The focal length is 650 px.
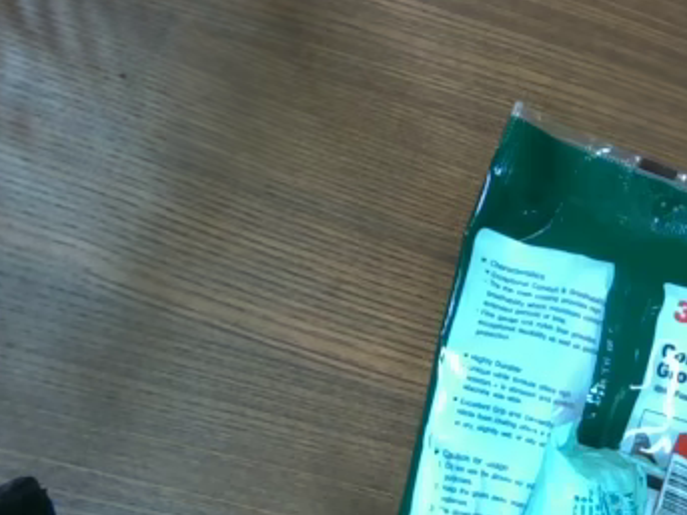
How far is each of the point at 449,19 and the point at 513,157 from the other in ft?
0.202

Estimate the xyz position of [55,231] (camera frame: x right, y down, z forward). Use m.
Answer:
(-0.096, -0.008, 0.232)

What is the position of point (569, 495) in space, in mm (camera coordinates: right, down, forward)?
(66, 69, 180)

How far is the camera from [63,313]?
228 millimetres

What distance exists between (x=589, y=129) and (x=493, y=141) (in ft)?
0.129

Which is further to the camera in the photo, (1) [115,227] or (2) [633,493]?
(1) [115,227]

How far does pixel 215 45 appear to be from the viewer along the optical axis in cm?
24.4

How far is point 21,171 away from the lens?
234 mm

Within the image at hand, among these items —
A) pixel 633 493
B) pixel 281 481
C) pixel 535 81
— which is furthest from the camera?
pixel 535 81

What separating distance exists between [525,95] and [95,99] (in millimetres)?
155

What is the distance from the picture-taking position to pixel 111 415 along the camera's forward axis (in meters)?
0.224

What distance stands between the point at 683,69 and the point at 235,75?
17.5cm

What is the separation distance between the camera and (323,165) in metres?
0.238

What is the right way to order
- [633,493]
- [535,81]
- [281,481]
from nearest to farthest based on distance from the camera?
[633,493]
[281,481]
[535,81]

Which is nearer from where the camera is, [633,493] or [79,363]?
[633,493]

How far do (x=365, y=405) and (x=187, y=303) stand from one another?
7.1 cm

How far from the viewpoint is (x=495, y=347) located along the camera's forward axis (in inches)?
8.56

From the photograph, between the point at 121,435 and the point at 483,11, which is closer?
the point at 121,435

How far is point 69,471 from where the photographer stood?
22.1 cm

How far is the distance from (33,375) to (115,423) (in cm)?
3.1

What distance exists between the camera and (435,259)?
0.235 m

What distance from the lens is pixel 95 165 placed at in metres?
0.236

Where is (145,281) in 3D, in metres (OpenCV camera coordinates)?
(-0.066, 0.008, 0.231)
